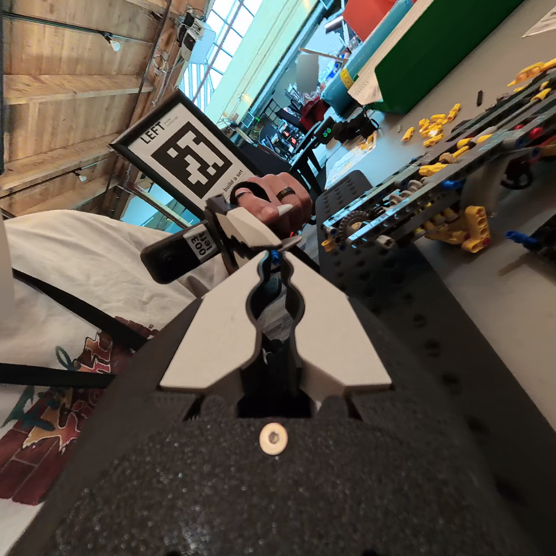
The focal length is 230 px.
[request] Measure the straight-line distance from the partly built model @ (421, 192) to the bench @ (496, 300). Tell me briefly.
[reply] Estimated: 82 mm.
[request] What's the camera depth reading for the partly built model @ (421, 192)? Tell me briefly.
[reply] Maybe 146 mm.
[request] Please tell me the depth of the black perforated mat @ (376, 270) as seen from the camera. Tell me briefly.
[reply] About 211 mm from the camera.
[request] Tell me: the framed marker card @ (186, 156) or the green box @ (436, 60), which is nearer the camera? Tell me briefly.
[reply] The green box, I think.
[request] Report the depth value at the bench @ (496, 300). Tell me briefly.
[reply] Approximately 145 mm.
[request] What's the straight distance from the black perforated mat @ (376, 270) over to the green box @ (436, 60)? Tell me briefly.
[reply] The distance is about 441 mm.
